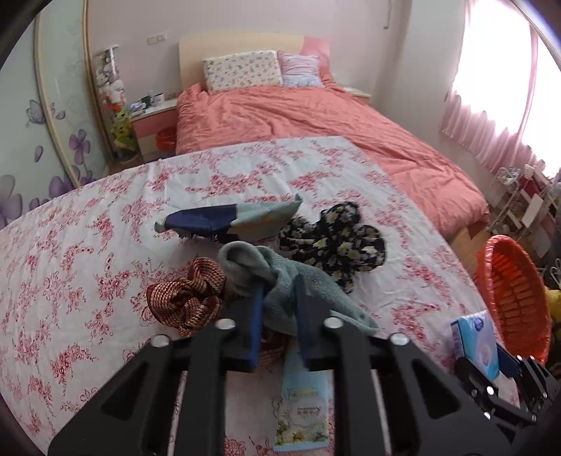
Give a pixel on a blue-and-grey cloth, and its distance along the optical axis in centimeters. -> (x=231, y=219), 16.1 cm
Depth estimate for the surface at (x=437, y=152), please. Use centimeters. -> 104.3 cm.
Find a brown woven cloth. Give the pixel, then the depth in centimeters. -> (x=189, y=298), 13.0 cm
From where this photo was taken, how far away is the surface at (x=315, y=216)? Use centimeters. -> 22.6 cm.
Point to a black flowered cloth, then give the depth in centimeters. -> (x=337, y=242), 15.3 cm
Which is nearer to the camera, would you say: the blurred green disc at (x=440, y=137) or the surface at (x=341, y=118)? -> I can't answer that: there isn't a blurred green disc in the photo.
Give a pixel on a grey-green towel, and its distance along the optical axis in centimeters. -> (x=281, y=281), 10.8 cm
